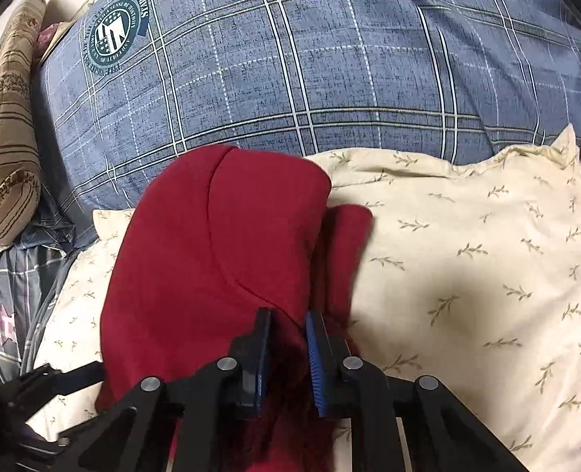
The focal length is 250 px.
Q: Please determine how far apart the point at (351, 62) and the point at (140, 60) are. Report lengths in centimeters. Roughly is fine.
A: 28
Q: How much distance separates the camera from the point at (250, 124) in centimeters? Roughly is fine.
A: 27
Q: Please report the distance between the lens and the point at (140, 60). Report lengths in centimeters. Roughly is fine.
A: 24
Q: Which of the point at (336, 322) and the point at (235, 71) is at the greater distance from the camera?
A: point at (235, 71)
